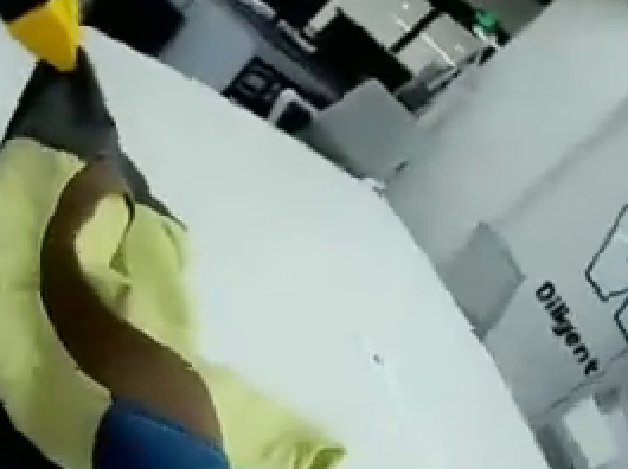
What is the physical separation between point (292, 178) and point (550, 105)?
2.16 metres

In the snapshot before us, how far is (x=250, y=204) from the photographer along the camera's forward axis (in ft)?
1.67

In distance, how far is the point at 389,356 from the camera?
1.720ft

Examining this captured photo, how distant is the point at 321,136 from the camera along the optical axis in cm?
231.1

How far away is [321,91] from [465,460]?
6.794 ft

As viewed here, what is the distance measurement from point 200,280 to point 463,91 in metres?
2.48

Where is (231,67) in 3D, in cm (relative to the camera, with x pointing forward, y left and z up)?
(207.8, 32.5, 73.3)

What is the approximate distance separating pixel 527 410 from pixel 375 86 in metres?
1.75

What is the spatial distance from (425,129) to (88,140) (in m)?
2.47

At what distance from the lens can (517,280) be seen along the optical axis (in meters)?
2.05

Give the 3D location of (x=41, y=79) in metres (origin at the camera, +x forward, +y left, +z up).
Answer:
(0.219, 0.132, 0.085)

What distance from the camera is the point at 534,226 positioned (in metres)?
2.50

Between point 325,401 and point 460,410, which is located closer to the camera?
point 325,401

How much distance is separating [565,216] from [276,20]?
192.8cm

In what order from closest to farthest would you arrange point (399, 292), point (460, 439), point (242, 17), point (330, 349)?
point (330, 349) → point (460, 439) → point (399, 292) → point (242, 17)

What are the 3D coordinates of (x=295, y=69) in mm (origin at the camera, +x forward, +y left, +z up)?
(2201, 55, 749)

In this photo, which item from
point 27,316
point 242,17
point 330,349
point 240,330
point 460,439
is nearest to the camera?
point 27,316

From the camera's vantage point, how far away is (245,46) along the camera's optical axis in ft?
6.76

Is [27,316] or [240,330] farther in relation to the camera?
[240,330]

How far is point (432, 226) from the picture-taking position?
2.52m

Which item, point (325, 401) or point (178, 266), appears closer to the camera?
point (178, 266)

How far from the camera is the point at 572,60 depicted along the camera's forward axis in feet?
7.56

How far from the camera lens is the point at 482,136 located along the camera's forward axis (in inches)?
97.60
